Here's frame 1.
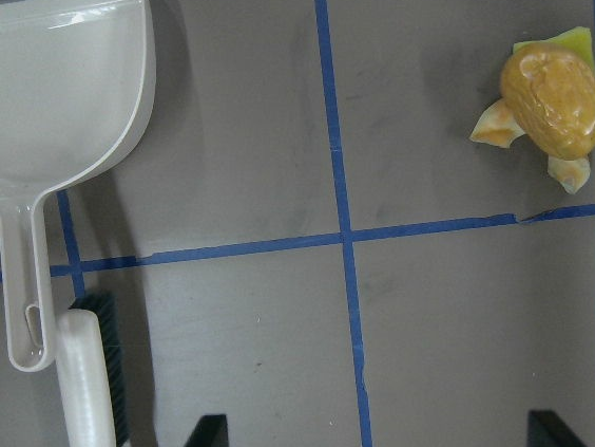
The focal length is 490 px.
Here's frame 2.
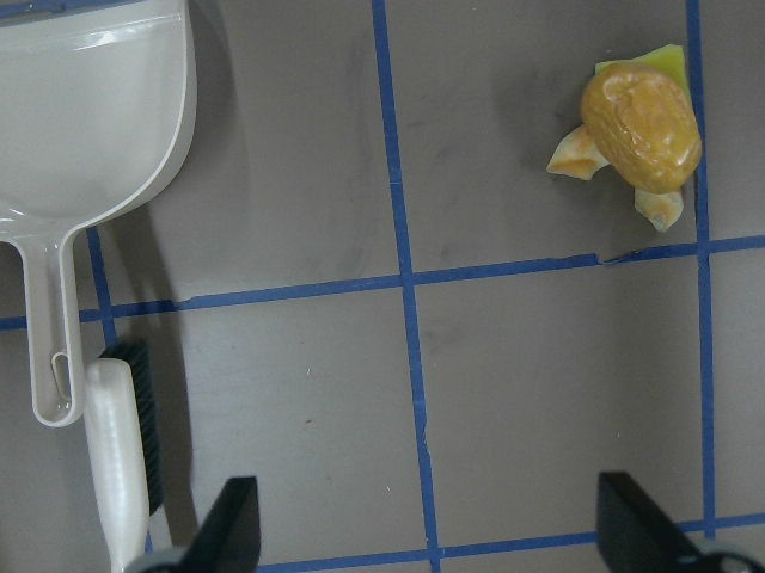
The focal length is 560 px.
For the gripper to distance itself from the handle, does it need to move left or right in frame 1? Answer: Right.
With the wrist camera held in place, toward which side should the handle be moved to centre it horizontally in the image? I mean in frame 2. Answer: Right.
